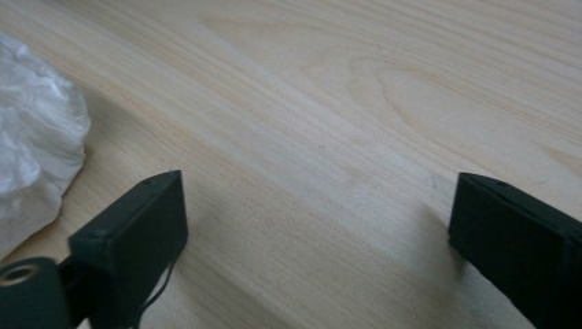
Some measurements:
The camera is separated from the surface at (406,288) by nine centimetres.
Compared with the surface at (99,165), the surface at (563,51) is farther from the lens by two centimetres.
Judging by eye, the surface at (483,313) is nine centimetres from the camera.
Comparing how far the surface at (537,108) and the surface at (260,258) are from the camera, the nearer is the surface at (260,258).
The surface at (260,258) lies at a distance from the surface at (541,102) of about thirteen centimetres.
